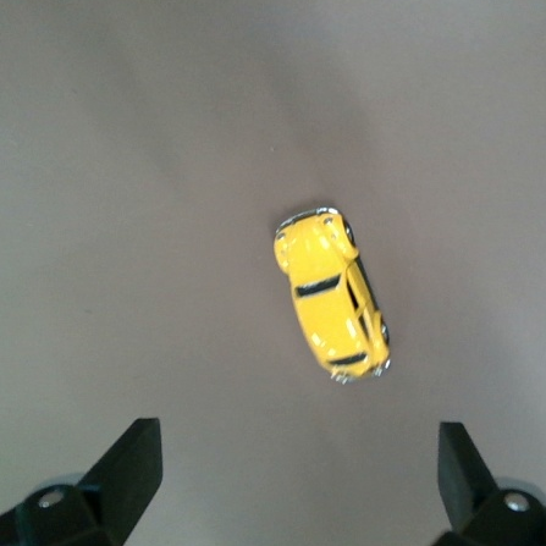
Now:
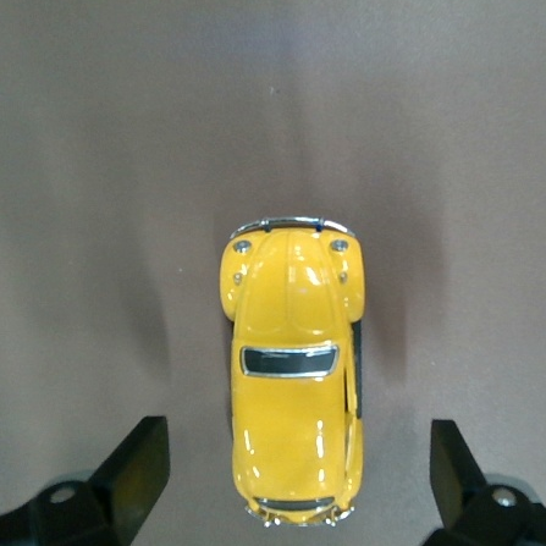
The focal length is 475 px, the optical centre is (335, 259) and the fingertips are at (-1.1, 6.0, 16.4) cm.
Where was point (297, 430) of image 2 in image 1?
[333, 320]
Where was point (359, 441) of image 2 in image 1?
[376, 321]
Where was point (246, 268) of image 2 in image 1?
[285, 246]
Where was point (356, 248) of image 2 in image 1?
[337, 219]
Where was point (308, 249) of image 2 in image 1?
[313, 228]
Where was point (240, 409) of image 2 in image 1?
[303, 317]
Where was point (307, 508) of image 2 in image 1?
[358, 361]
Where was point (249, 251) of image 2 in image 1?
[285, 237]
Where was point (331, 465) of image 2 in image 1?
[358, 335]
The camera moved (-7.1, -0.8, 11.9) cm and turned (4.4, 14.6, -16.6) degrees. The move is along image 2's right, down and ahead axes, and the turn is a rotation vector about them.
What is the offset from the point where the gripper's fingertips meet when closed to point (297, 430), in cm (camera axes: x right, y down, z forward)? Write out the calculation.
In image 1: (333, 320)
Lens distortion: small
With the camera's turn undone = (333, 320) rotated by (-4.4, -14.6, 16.6) degrees = (186, 339)
Shift in x = 186 − 297 = -111 px
Pixels from centre = 186 − 335 = -149 px
Depth = (focal length × move right − pixels from centre × move ahead) ÷ shift = (475 × (-7.1) − (-149) × 11.9) ÷ (-111) = (-3372.5 − (-1773.1)) ÷ (-111) = -1599.4 ÷ (-111) = 14.4 cm
Right of the camera = (x − centre x) × depth ÷ focal length = (297 − 335) × 14.4 ÷ 475 = -1.2 cm
Down from the camera = (y − centre y) × depth ÷ focal length = (430 − 259) × 14.4 ÷ 475 = 5.2 cm
Offset = (right, down, depth) − fingertips = (-1.2, 5.2, 14.4) − (-1.1, 6.0, 16.4) = (-0.1, -0.8, -2.0) cm
Would the fingertips close on that exact spot? yes
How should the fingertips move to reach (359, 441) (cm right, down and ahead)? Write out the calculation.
In image 1: (376, 321)
Lens distortion: small
With the camera's turn undone = (376, 321) rotated by (-4.4, -14.6, 16.6) degrees = (230, 351)
Shift in x = 230 − 359 = -129 px
Pixels from centre = 230 − 335 = -105 px
Depth = (focal length × move right − pixels from centre × move ahead) ÷ shift = (475 × (-7.1) − (-105) × 11.9) ÷ (-129) = (-3372.5 − (-1249.5)) ÷ (-129) = -2123 ÷ (-129) = 16.5 cm
Right of the camera = (x − centre x) × depth ÷ focal length = (359 − 335) × 16.5 ÷ 475 = 0.8 cm
Down from the camera = (y − centre y) × depth ÷ focal length = (441 − 259) × 16.5 ÷ 475 = 6.3 cm
Offset = (right, down, depth) − fingertips = (0.8, 6.3, 16.5) − (-1.1, 6.0, 16.4) = (1.9, 0.3, 0.1) cm
Would the fingertips close on that exact spot? yes
